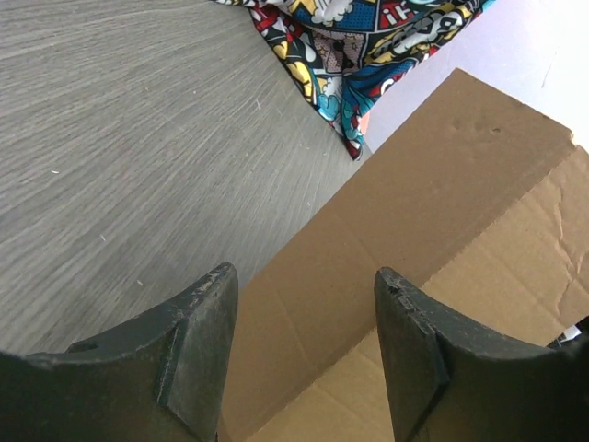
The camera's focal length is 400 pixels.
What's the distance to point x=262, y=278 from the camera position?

In this image, the depth of point x=262, y=278 is roughly 201 mm.

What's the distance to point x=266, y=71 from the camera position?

In this image, the depth of point x=266, y=71 is roughly 466 mm.

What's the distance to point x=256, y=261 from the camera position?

In this image, the depth of point x=256, y=261 is roughly 283 mm.

